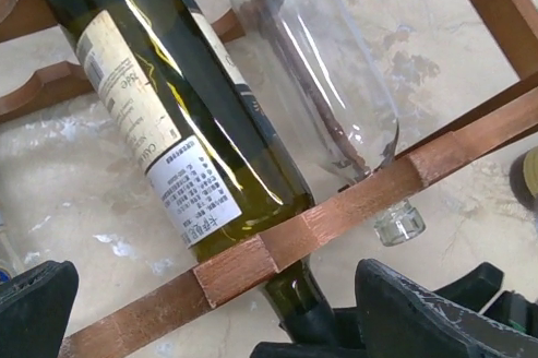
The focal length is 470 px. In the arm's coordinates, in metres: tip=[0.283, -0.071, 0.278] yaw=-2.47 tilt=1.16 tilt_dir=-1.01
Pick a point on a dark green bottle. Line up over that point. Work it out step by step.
Dark green bottle: pixel (212, 158)
Spot straight below the gripper: (210, 272)
Gap right in the image ≈ 0.012 m
Gap up in the image ≈ 0.065 m
Image right, in the arm's axes = (cos(yaw), sin(yaw)) = (cos(-2.47), sin(-2.47)) = (-0.783, -0.622)
Image up, in the arm's axes = (-sin(yaw), cos(yaw)) = (0.622, -0.783)
Move = gap right × image right + gap up × image up = 0.012 × (-0.783, -0.622) + 0.065 × (0.622, -0.783) = (0.031, -0.058) m
New position = tip + move = (0.283, -0.071) + (0.031, -0.058) = (0.314, -0.129) m
Distance to move = √(0.031² + (-0.058)²) = 0.066 m
Lined up before the move (within 0.02 m)? 0.066 ≥ 0.02, so no
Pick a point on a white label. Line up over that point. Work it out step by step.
White label: pixel (190, 187)
Spot straight below the gripper: (210, 272)
Gap right in the image ≈ 0.003 m
Gap up in the image ≈ 0.051 m
Image right, in the arm's axes = (cos(yaw), sin(yaw)) = (cos(-2.47), sin(-2.47)) = (-0.783, -0.622)
Image up, in the arm's axes = (-sin(yaw), cos(yaw)) = (0.622, -0.783)
Move = gap right × image right + gap up × image up = 0.003 × (-0.783, -0.622) + 0.051 × (0.622, -0.783) = (0.029, -0.042) m
New position = tip + move = (0.283, -0.071) + (0.029, -0.042) = (0.312, -0.113) m
Distance to move = √(0.029² + (-0.042)²) = 0.051 m
Lined up before the move (within 0.02 m)? 0.051 ≥ 0.02, so no
